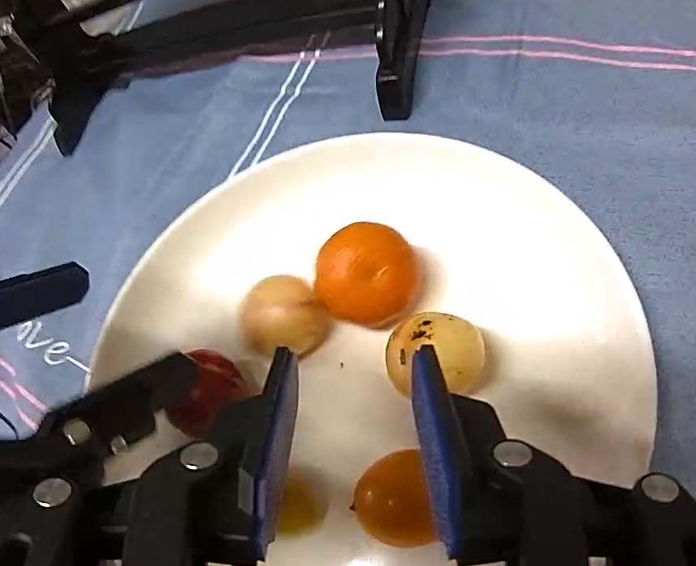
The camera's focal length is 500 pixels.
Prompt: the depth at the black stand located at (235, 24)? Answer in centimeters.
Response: 34.3 cm

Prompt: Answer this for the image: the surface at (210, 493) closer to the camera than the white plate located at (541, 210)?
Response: Yes

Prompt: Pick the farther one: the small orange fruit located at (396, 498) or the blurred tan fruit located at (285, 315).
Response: The blurred tan fruit

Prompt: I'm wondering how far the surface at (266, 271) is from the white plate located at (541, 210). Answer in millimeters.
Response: 140 mm

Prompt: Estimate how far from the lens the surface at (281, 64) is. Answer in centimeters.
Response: 36.3 cm

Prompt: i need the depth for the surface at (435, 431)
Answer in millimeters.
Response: 90 mm

